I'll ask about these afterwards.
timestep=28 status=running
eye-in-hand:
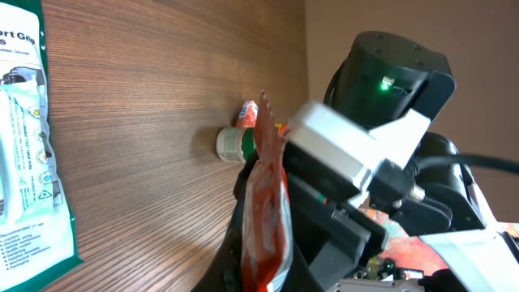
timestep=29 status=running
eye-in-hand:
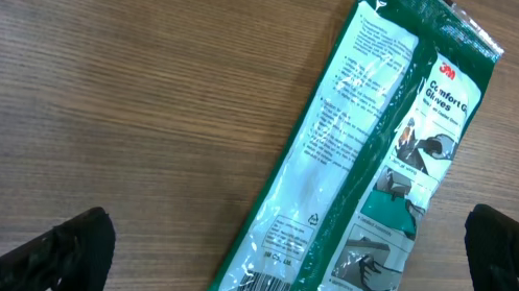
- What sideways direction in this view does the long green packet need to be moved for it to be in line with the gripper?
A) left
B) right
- A
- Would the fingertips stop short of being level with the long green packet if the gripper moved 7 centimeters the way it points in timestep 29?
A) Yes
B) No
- A
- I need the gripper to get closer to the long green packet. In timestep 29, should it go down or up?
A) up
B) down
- B
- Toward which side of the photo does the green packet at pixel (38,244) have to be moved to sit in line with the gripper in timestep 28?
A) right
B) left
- A
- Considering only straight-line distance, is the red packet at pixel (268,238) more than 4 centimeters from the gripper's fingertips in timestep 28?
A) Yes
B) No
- B
